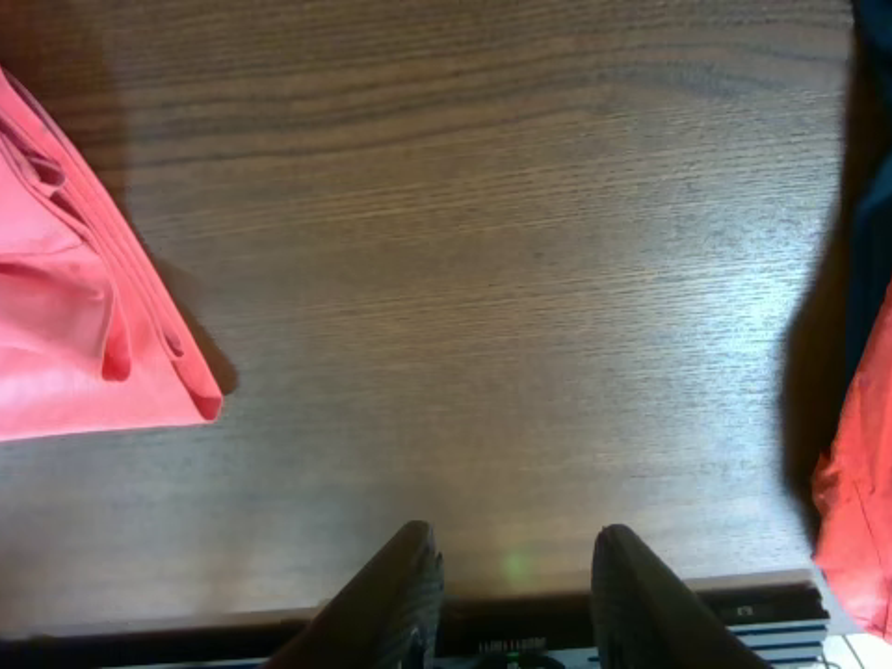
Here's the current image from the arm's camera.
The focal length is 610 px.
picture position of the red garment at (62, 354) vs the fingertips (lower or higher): higher
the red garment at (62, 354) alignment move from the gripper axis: left 19.9 cm / down 4.6 cm
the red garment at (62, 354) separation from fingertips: 26.0 cm
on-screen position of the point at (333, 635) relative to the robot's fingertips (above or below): below
